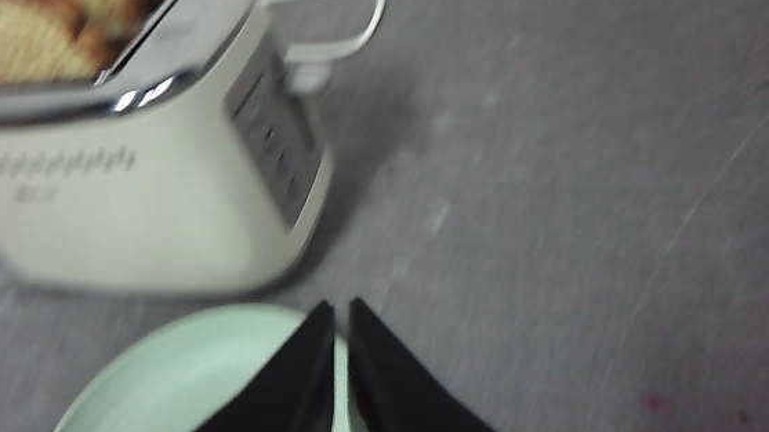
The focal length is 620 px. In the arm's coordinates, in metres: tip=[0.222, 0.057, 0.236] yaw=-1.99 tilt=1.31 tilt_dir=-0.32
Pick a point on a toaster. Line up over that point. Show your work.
Toaster: at (169, 174)
Where the gripper would land: below the image
Offset right in the image ~ -0.119 m
Offset up in the image ~ 0.182 m
Image right, in the arm's axes = (cos(yaw), sin(yaw)) = (cos(-1.99), sin(-1.99)) = (-0.407, -0.913)
Image up, in the arm's axes = (-sin(yaw), cos(yaw)) = (0.913, -0.407)
Move = offset right * image right + offset up * image up = -0.119 * (-0.407, -0.913) + 0.182 * (0.913, -0.407) = (0.215, 0.035) m
Goal = tip + move = (0.222, 0.057) + (0.215, 0.035) = (0.437, 0.092) m
Distance to move = sqrt(0.215**2 + 0.035**2) = 0.218 m
Lined up already (within 0.02 m)? 0.218 >= 0.02, so no
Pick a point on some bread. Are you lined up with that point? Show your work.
Bread: at (13, 33)
Where the gripper would land: below the image
Offset right in the image ~ -0.187 m
Offset up in the image ~ 0.240 m
Image right, in the arm's axes = (cos(yaw), sin(yaw)) = (cos(-1.99), sin(-1.99)) = (-0.407, -0.913)
Image up, in the arm's axes = (-sin(yaw), cos(yaw)) = (0.913, -0.407)
Move = offset right * image right + offset up * image up = -0.187 * (-0.407, -0.913) + 0.240 * (0.913, -0.407) = (0.295, 0.073) m
Goal = tip + move = (0.222, 0.057) + (0.295, 0.073) = (0.517, 0.130) m
Distance to move = sqrt(0.295**2 + 0.073**2) = 0.304 m
Lined up (within 0.02 m)? 0.304 >= 0.02, so no
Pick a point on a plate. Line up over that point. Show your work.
Plate: at (184, 370)
Where the gripper would land: below the image
Offset right in the image ~ -0.163 m
Offset up in the image ~ 0.149 m
Image right, in the arm's axes = (cos(yaw), sin(yaw)) = (cos(-1.99), sin(-1.99)) = (-0.407, -0.913)
Image up, in the arm's axes = (-sin(yaw), cos(yaw)) = (0.913, -0.407)
Move = offset right * image right + offset up * image up = -0.163 * (-0.407, -0.913) + 0.149 * (0.913, -0.407) = (0.202, 0.088) m
Goal = tip + move = (0.222, 0.057) + (0.202, 0.088) = (0.424, 0.145) m
Distance to move = sqrt(0.202**2 + 0.088**2) = 0.220 m
Lined up already (within 0.02 m)? 0.220 >= 0.02, so no
